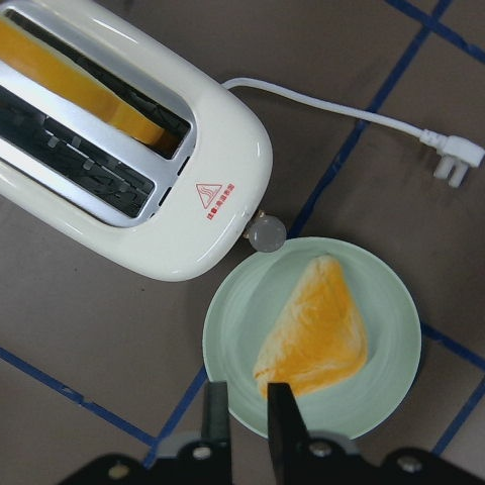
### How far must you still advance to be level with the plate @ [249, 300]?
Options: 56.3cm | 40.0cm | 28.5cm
28.5cm

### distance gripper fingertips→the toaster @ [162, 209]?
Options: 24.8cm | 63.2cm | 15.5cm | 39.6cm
15.5cm

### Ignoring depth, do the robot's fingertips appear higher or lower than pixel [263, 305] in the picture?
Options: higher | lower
lower

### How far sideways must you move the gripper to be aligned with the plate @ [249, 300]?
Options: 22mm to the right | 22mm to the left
22mm to the right

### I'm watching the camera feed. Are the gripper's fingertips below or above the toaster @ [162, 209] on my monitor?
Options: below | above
below

